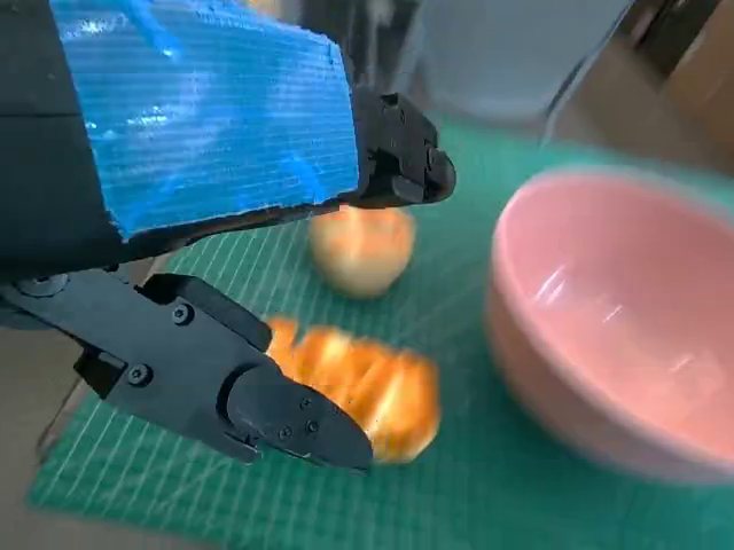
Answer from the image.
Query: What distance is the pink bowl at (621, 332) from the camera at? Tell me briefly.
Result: The depth is 0.32 meters.
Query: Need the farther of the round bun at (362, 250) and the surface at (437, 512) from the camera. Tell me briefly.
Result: I'd go with the round bun at (362, 250).
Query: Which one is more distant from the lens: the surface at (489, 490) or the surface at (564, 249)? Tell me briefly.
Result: The more distant is the surface at (564, 249).
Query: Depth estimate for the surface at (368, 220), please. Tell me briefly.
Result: 0.30 meters or so.
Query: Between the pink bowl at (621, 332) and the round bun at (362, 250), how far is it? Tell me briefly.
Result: Estimated: 0.19 meters.
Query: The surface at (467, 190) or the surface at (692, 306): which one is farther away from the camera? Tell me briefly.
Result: The surface at (467, 190), it's more distant.
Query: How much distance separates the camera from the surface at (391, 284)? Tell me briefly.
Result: Close to 0.33 meters.
